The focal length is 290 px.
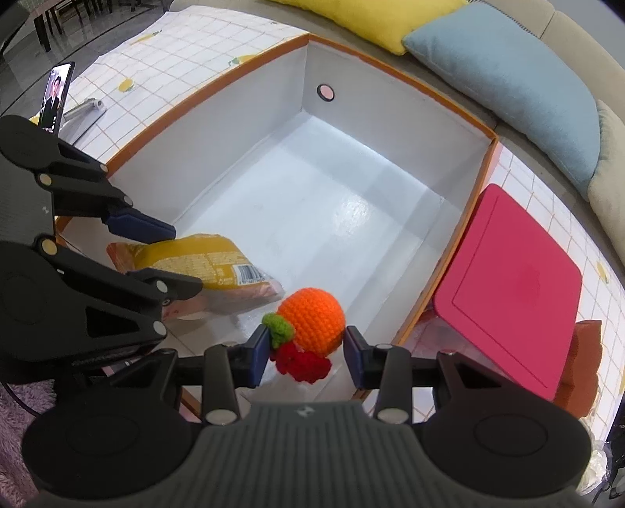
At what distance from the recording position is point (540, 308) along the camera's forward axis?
14.8 centimetres

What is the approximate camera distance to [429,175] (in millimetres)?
296

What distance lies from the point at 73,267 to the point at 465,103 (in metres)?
0.584

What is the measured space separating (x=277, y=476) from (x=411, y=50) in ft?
1.886

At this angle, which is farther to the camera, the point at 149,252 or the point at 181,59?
the point at 181,59

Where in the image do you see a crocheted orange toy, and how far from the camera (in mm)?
[312,322], 139 mm

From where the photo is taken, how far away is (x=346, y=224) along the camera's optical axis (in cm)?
29.0

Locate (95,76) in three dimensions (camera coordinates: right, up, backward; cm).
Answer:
(-43.4, 38.1, -38.5)

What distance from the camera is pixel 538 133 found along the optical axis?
0.346m

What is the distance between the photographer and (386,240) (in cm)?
28.6

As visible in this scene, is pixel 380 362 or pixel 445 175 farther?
pixel 445 175

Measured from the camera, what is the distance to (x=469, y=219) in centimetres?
17.3

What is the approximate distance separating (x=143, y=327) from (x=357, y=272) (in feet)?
0.672

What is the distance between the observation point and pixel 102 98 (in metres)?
0.354

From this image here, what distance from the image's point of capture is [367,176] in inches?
12.29

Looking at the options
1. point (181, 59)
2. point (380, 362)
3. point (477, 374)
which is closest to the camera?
point (477, 374)

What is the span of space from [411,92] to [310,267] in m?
0.195

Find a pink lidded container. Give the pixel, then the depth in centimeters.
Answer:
(508, 285), 15.2 centimeters

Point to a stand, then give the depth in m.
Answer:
[83, 118], 0.320 m

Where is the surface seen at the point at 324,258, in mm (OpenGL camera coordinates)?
(16, 4, -276)
